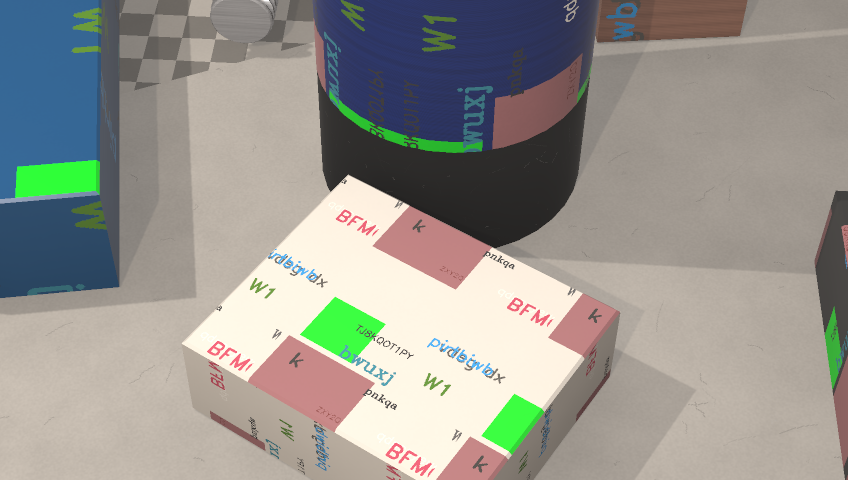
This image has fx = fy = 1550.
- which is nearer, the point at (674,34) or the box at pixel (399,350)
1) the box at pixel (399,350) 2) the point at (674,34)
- 1)
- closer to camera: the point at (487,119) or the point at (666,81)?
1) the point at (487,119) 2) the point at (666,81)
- 1)
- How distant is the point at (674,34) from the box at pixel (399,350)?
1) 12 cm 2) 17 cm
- 2)
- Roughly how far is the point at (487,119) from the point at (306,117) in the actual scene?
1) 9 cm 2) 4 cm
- 1)
